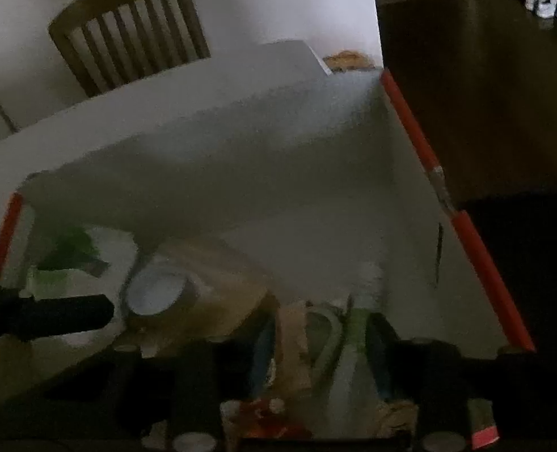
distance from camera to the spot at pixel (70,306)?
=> 0.179 metres
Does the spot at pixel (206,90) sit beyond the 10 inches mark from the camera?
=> Yep
